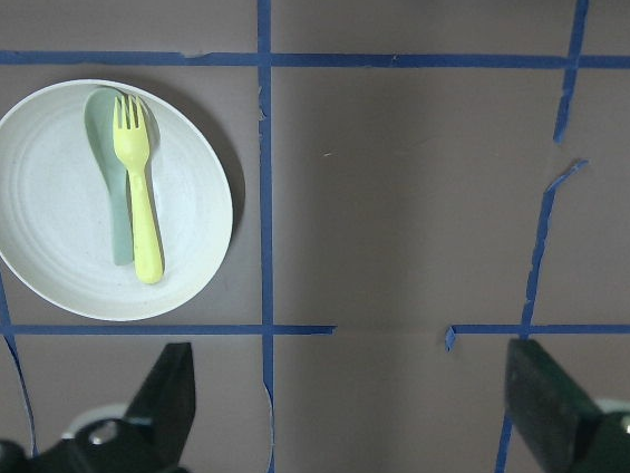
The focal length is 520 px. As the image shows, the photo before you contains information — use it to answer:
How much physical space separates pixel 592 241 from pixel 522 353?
0.378 metres

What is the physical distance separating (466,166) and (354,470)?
0.332 metres

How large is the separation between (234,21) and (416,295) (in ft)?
0.908

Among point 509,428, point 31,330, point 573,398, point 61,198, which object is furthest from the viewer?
point 509,428

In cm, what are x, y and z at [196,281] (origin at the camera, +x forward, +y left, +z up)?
(44.2, 10.0, -3.8)

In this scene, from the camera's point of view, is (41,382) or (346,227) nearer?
(346,227)

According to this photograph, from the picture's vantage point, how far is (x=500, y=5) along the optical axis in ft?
1.276

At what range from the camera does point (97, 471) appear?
0.287 ft

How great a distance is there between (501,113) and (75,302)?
390 mm

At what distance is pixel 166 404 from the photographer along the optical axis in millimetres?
118

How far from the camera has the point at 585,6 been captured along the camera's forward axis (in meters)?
0.390

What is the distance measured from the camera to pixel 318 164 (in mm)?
430

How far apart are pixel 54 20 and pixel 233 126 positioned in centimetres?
15.3

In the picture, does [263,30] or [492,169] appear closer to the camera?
[263,30]

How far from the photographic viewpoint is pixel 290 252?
1.502 ft

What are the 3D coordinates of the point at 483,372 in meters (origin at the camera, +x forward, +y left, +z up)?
(0.506, -0.162, -0.130)

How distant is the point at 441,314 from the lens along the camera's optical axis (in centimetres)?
48.2

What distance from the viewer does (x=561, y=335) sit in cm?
49.3

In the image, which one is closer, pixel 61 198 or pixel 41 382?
pixel 61 198

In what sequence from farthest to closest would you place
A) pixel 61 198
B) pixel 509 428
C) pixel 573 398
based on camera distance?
pixel 509 428, pixel 61 198, pixel 573 398

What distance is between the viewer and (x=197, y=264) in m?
0.443

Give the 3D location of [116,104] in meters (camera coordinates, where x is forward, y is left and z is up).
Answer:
(0.387, 0.148, 0.099)

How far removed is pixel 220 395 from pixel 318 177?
0.777ft
